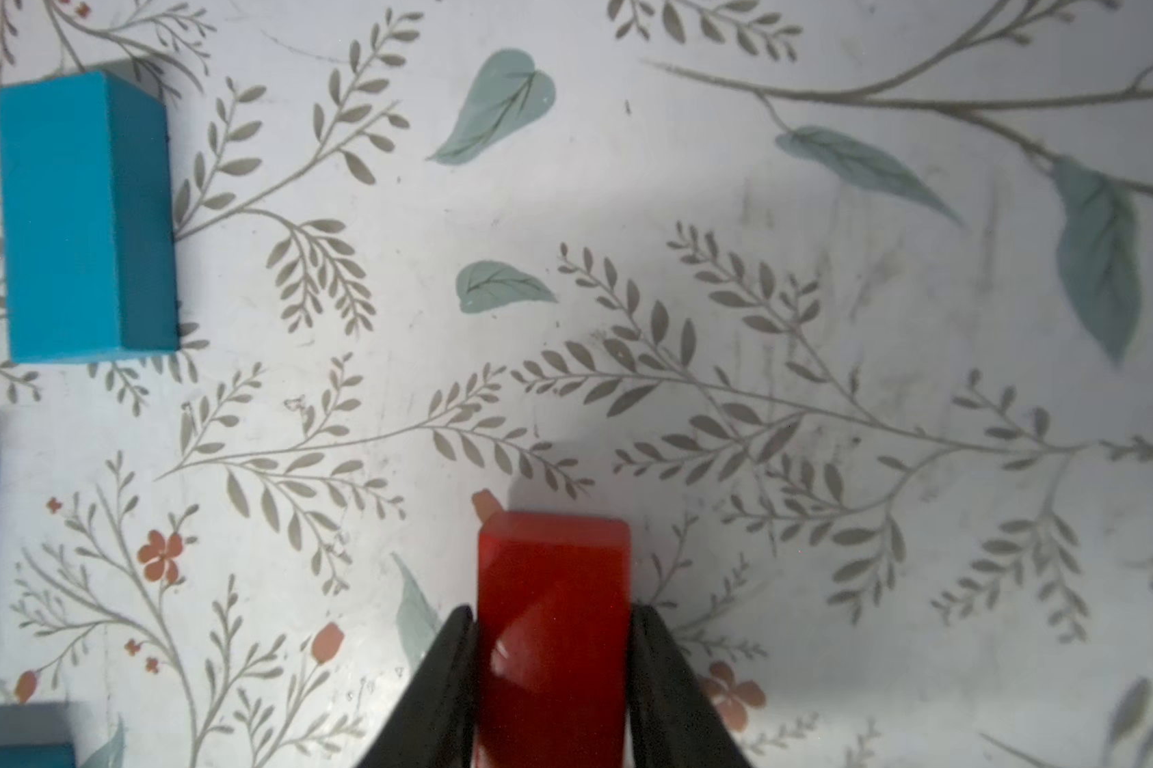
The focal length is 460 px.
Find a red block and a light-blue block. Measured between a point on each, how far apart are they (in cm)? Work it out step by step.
Red block: pixel (552, 561), depth ~ 8.5 cm
Light-blue block: pixel (83, 128), depth ~ 10.4 cm
Gap in the image plane ~ 13.6 cm
Depth gap = 10.4 - 8.5 = 1.9 cm
Straight-line distance = sqrt(gap in the image plane**2 + depth gap**2) = sqrt(13.6**2 + 1.9**2) = 13.7 cm
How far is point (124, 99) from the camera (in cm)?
10.7
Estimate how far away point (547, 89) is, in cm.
10.6
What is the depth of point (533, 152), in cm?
10.6
